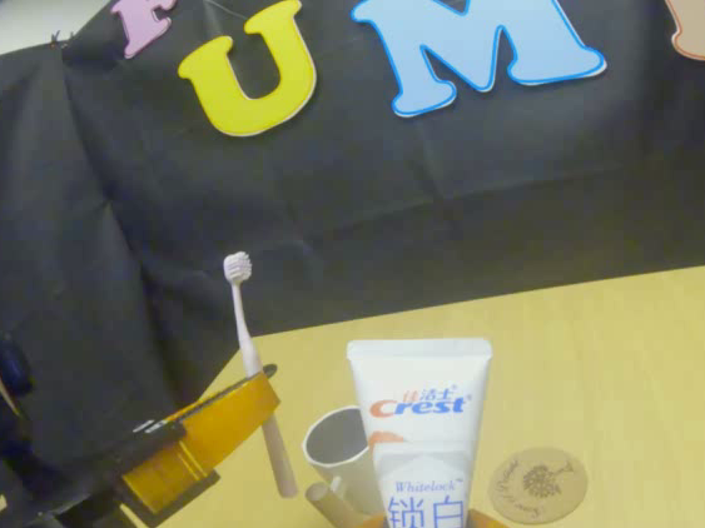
Tell me if the point at (x=332, y=210) is nearer to the camera than 1000mm.
(A) Yes
(B) No
-> (A)
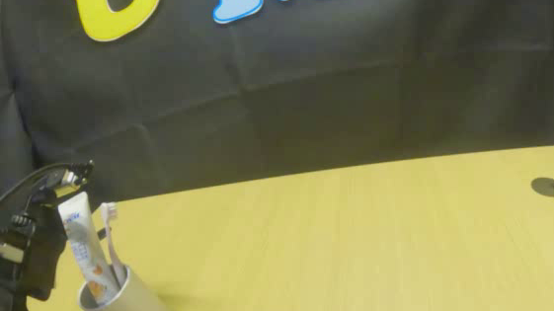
Tell me if the point at (x=370, y=265) is nearer to the camera than 700mm.
(A) Yes
(B) No
-> (A)
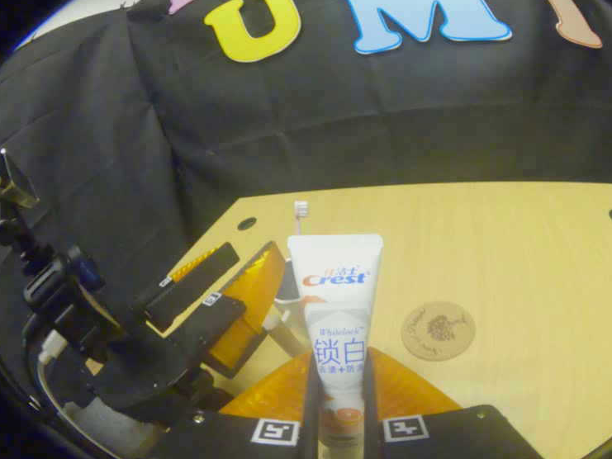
Tell me if the point at (x=405, y=115) is nearer to the camera than 400mm.
(A) Yes
(B) No
-> (B)
